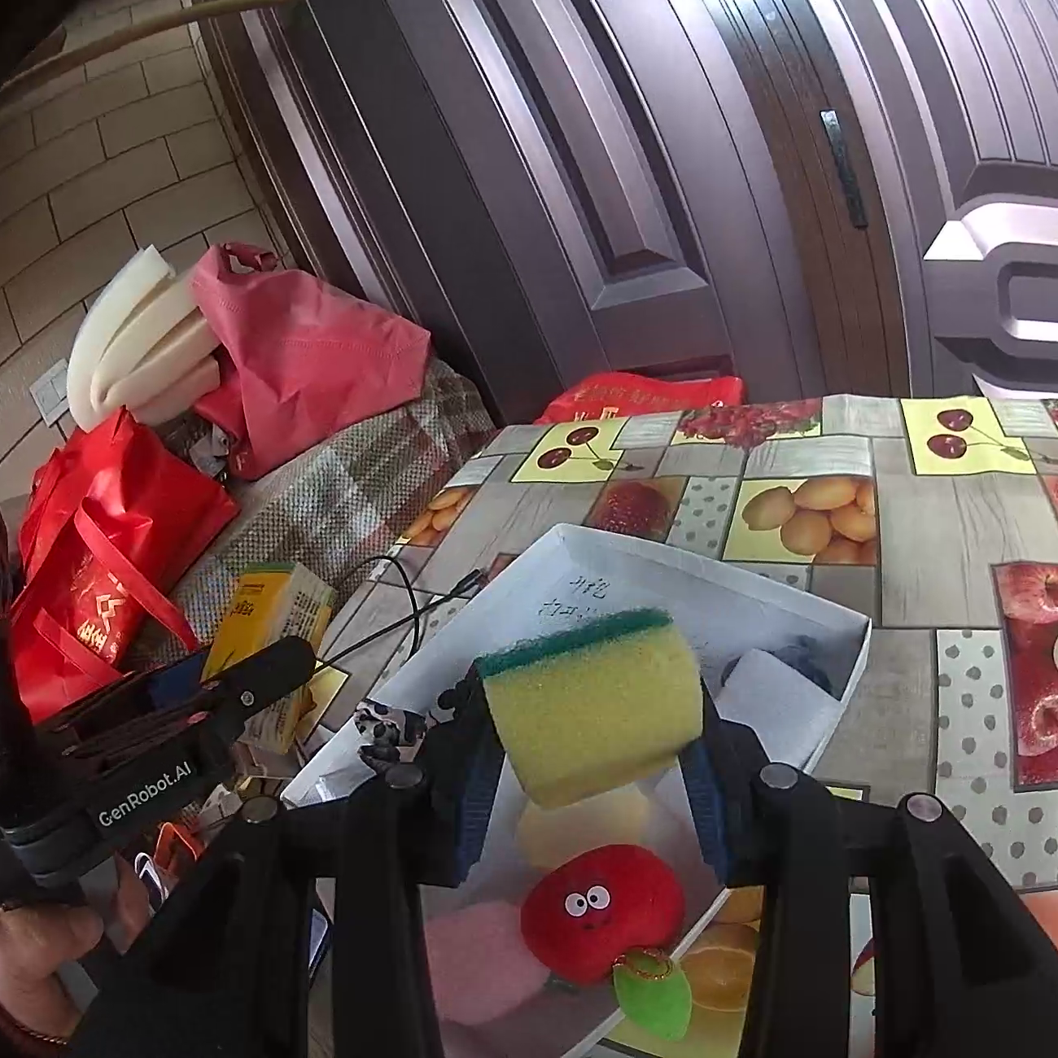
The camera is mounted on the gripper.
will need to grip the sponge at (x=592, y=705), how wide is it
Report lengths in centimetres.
approximately 3.9 cm
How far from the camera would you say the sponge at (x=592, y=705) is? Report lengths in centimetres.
approximately 8.8 cm
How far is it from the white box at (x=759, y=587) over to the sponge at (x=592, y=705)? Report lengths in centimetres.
approximately 22.1 cm
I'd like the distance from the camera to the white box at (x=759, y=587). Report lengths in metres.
approximately 0.285 m
